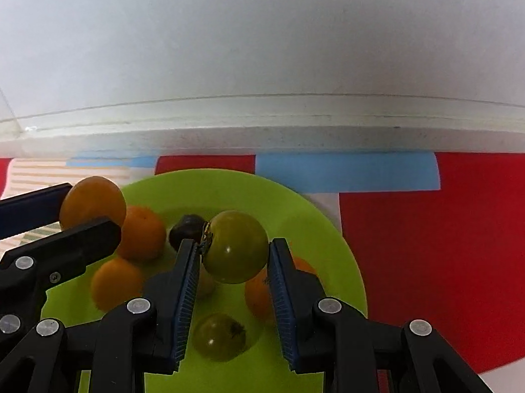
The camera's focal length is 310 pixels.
Is the green tomato located at <235, 239> thinner than 2 inches in width?
Answer:
yes
Would getting the dark round fruit located at <191, 223> to the green tomato located at <235, 239> involve moving it closer to the camera or farther from the camera?
Answer:
closer
